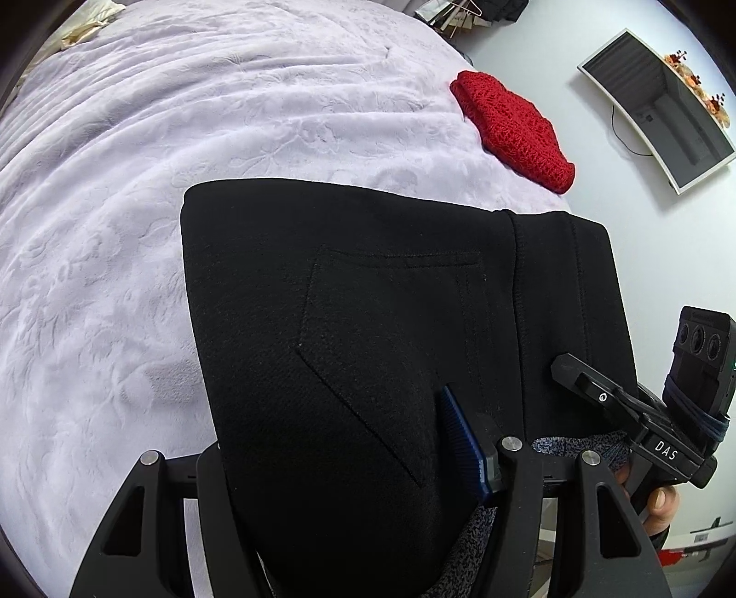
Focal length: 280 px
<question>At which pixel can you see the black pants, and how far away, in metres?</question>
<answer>(368, 322), 0.099 meters</answer>
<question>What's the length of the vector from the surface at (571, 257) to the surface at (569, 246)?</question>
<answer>0.008 meters</answer>
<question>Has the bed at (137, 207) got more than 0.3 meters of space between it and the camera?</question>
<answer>Nope</answer>
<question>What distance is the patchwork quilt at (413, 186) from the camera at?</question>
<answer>I'd need a view that shows the patchwork quilt, and this one doesn't.</answer>
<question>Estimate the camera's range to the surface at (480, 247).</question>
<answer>Depth: 0.141 meters.</answer>
